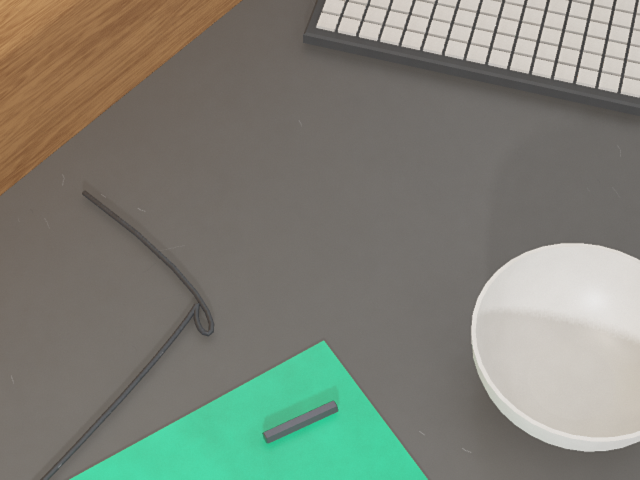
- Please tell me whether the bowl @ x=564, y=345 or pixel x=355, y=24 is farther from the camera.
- Between the bowl @ x=564, y=345 and pixel x=355, y=24, the object deeper in the scene is pixel x=355, y=24.
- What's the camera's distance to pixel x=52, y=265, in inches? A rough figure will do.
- In camera coordinates, pixel x=52, y=265 has a depth of 43 in.
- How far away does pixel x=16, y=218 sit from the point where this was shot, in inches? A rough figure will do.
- The distance between the camera and pixel x=16, y=218 comes out to 44 in.
